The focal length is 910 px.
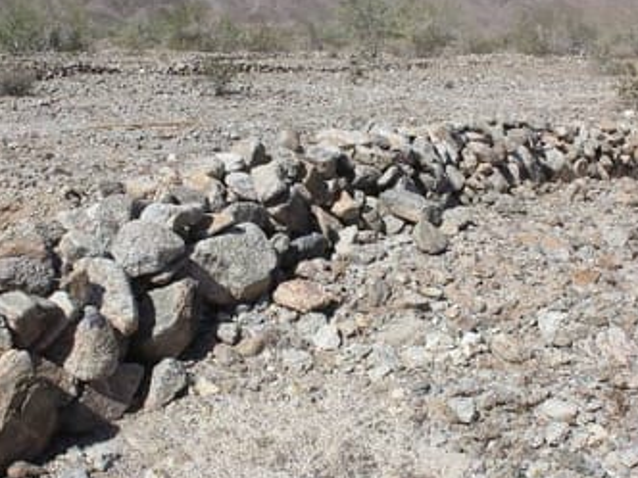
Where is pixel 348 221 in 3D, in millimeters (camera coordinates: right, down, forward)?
(176, -102, 5352)

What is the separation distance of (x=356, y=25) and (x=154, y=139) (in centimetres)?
1941

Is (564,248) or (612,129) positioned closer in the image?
(564,248)

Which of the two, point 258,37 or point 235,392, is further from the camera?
point 258,37

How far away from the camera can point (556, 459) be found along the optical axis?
3.29m

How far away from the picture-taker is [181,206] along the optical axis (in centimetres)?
437

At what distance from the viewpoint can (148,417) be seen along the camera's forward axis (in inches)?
146

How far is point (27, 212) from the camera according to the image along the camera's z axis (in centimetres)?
577

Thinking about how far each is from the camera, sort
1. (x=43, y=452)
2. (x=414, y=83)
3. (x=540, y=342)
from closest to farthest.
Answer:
1. (x=43, y=452)
2. (x=540, y=342)
3. (x=414, y=83)

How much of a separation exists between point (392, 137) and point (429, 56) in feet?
57.5

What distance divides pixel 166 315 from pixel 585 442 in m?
1.79

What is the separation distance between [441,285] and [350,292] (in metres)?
0.47

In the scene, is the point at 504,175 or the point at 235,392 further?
the point at 504,175

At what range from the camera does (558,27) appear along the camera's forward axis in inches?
1132

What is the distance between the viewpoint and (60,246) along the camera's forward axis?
400 cm

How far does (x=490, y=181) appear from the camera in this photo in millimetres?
6285

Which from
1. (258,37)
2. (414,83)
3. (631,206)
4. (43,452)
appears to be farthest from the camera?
(258,37)

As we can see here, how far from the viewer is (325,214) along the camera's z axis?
5261 millimetres

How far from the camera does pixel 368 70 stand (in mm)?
17516

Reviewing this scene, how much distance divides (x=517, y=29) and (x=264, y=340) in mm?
26188

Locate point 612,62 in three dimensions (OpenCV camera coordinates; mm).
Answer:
(5542, -3342, 16971)

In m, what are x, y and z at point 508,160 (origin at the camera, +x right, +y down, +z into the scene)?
(1.37, -0.57, 6.52)

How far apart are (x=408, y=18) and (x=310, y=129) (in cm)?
1823
